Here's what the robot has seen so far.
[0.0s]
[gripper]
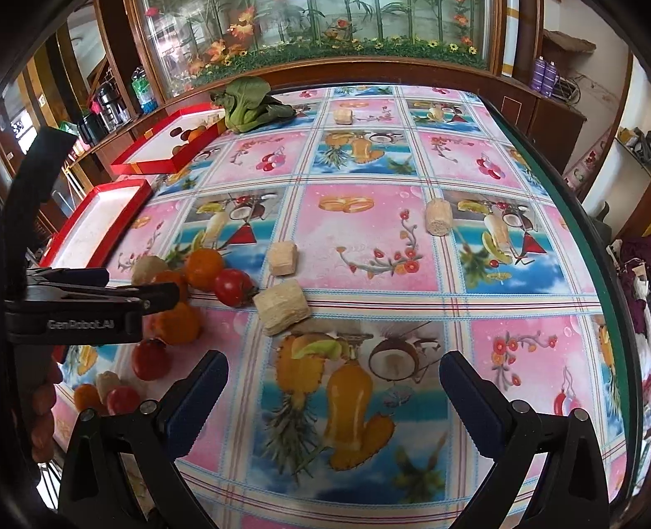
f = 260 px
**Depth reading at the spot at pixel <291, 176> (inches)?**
About 11.3 inches.

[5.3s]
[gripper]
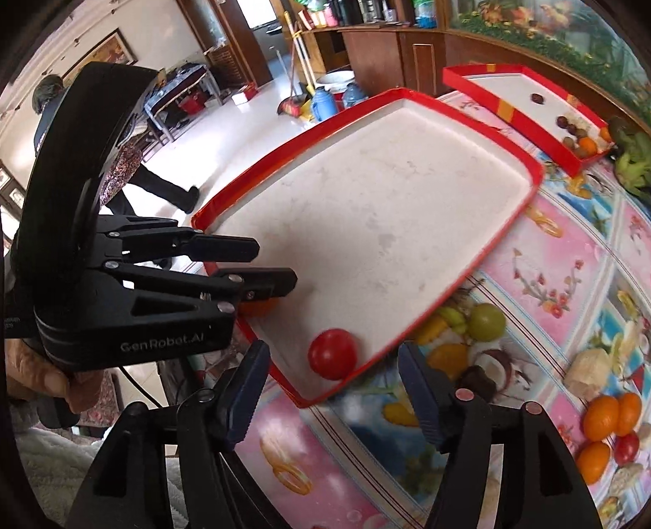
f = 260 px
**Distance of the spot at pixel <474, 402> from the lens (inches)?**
It's about 2.5 inches away.

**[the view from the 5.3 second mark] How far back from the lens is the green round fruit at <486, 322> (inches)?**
Somewhere near 5.3 inches.

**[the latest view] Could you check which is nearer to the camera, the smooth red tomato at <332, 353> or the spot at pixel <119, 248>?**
Going with the spot at pixel <119, 248>.

